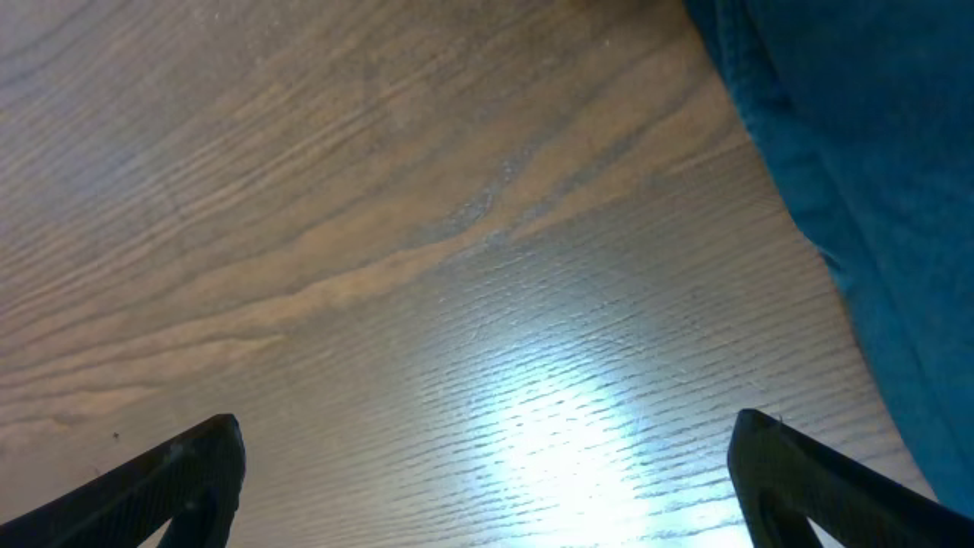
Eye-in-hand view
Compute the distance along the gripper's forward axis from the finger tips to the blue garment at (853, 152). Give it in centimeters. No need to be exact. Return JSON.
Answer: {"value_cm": 11}
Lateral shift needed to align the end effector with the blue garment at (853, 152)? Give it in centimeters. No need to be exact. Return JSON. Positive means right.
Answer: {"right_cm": 13}
